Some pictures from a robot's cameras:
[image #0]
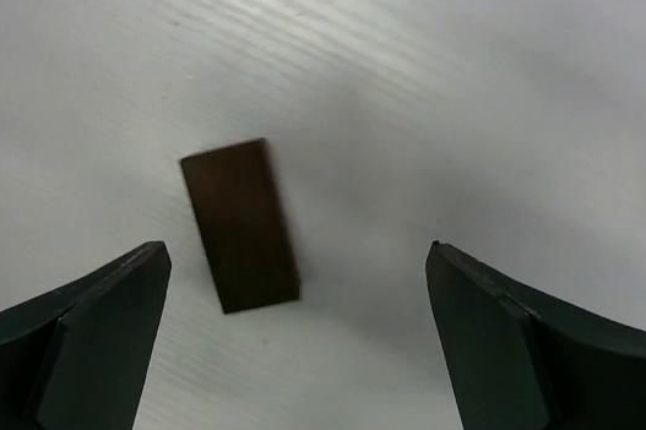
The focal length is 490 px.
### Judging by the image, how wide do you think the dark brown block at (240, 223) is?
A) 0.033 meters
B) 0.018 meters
A) 0.033 meters

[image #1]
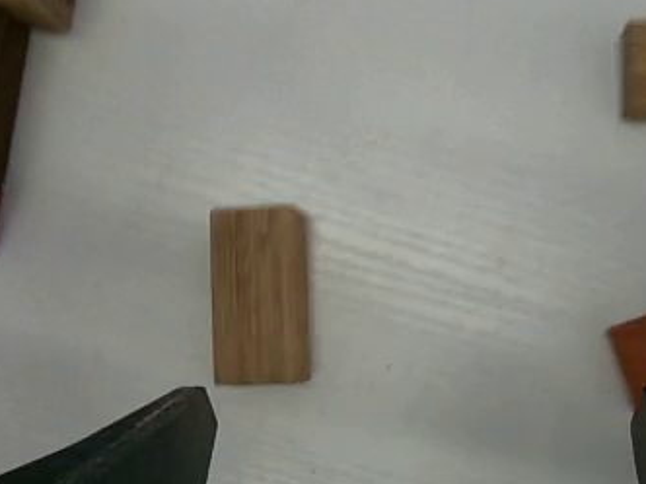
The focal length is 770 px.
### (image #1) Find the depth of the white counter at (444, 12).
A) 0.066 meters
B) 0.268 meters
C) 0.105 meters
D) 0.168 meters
B) 0.268 meters

